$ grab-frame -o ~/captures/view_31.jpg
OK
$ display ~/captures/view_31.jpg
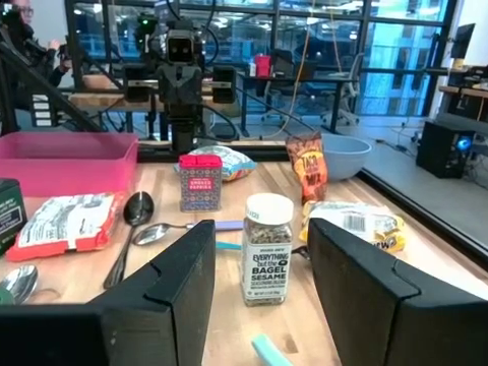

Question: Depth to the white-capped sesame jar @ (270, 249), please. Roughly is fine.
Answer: Approx. 0.3 m

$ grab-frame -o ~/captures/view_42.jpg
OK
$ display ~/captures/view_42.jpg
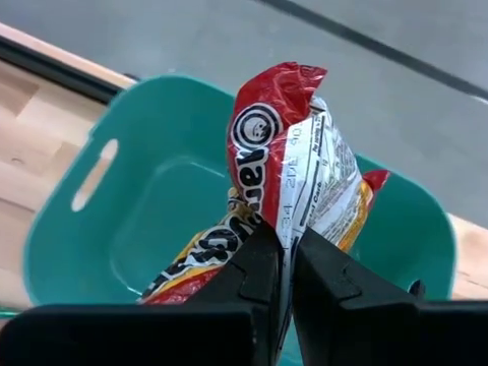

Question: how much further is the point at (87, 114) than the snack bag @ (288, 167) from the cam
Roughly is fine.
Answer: Approx. 0.3 m

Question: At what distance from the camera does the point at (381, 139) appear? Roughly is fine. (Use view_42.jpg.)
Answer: Approx. 1.4 m

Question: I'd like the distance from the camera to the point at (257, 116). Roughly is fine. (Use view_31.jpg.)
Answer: Approx. 4.8 m

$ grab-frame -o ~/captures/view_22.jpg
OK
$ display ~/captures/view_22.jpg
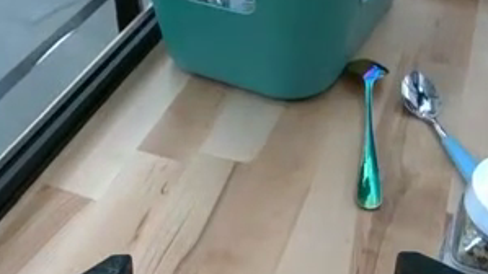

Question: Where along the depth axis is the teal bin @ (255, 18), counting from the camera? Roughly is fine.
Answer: Approx. 0.4 m

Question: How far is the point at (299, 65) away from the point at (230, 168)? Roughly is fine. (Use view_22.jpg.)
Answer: Approx. 0.1 m

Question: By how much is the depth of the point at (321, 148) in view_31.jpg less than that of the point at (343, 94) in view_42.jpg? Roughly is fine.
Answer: 0.9 m

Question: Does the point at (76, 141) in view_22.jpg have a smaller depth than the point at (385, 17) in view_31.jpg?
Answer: Yes

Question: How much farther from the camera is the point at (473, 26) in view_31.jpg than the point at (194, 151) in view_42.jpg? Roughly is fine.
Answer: 3.3 m

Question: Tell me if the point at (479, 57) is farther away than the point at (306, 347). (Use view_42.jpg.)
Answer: Yes

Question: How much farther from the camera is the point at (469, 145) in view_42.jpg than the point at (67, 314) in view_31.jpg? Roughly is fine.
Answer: 1.4 m

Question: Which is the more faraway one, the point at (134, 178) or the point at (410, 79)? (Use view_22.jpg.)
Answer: The point at (410, 79)

